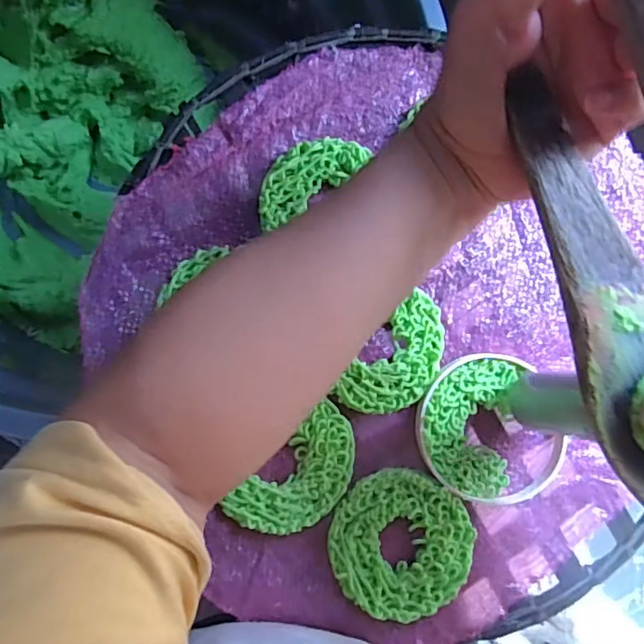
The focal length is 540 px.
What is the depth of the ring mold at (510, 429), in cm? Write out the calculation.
Opposite edges: (415, 439), (567, 439)
True span ~ 8.8 cm
Apparent span = 567 - 415 = 152 px
Depth = focal length * true span / apparent span = 540 * 8.8 / 152 = 31.3 cm
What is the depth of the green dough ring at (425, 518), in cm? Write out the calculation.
Opposite edges: (403, 468), (403, 624)
True span ~ 8.7 cm
Apparent span = 624 - 468 = 156 px
Depth = focal length * true span / apparent span = 540 * 8.7 / 156 = 30.1 cm
